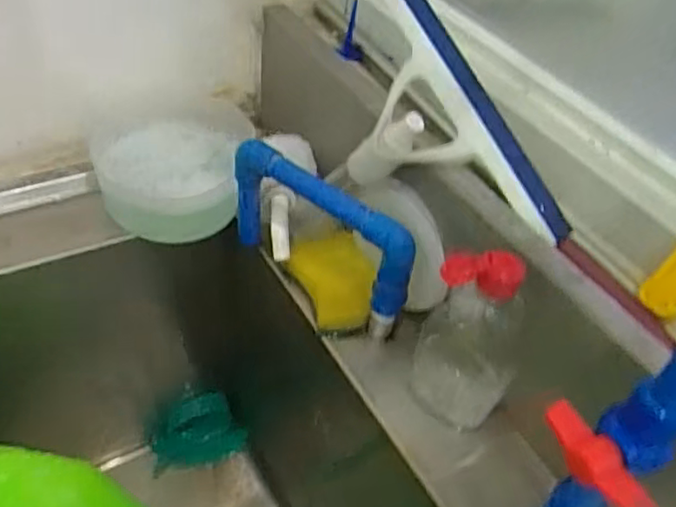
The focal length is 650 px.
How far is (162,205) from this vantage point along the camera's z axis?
0.56 metres

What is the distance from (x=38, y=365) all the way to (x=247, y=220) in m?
0.30

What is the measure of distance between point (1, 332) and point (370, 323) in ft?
1.22

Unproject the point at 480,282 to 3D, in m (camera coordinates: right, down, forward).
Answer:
(0.093, 0.019, 0.421)

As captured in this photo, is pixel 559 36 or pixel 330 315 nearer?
pixel 330 315

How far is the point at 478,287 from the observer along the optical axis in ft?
1.39

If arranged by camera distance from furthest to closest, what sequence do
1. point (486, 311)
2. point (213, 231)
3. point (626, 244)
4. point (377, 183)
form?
point (213, 231) > point (377, 183) > point (626, 244) > point (486, 311)

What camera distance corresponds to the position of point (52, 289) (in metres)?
0.60

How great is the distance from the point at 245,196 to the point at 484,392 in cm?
26.3

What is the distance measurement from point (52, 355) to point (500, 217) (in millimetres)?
502

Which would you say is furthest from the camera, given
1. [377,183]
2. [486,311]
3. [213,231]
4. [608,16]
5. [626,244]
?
[608,16]

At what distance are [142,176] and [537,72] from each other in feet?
1.16

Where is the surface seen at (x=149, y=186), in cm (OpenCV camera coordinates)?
(-16.4, -5.8, 56.2)

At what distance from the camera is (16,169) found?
62.6cm

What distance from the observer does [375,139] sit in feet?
1.63

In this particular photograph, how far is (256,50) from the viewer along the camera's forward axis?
71.2 cm

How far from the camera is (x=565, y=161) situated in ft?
1.63

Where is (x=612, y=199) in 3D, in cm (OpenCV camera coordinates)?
(20.2, -4.0, 47.6)

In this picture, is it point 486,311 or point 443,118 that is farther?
point 443,118

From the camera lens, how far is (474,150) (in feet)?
1.52

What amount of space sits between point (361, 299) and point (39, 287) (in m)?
0.30

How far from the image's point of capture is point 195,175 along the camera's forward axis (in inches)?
23.68

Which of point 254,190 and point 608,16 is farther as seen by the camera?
point 608,16
